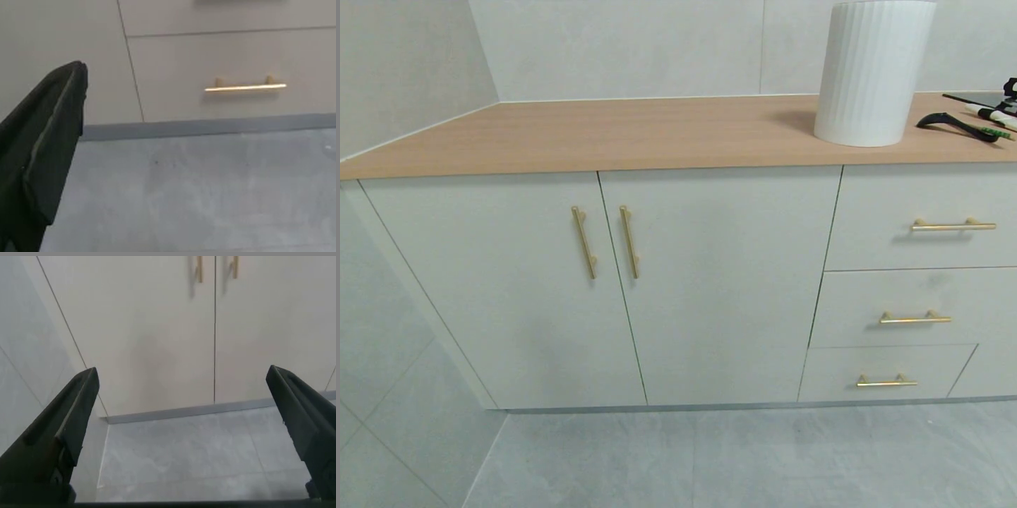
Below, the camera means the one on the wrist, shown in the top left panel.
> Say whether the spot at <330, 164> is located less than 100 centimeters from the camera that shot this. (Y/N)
Y
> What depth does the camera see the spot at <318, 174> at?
About 83.9 centimeters.
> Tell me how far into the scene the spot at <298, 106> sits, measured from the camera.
Maybe 84.8 centimeters.
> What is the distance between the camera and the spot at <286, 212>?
It's about 79.7 centimeters away.
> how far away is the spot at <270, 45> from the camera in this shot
About 72.0 centimeters.
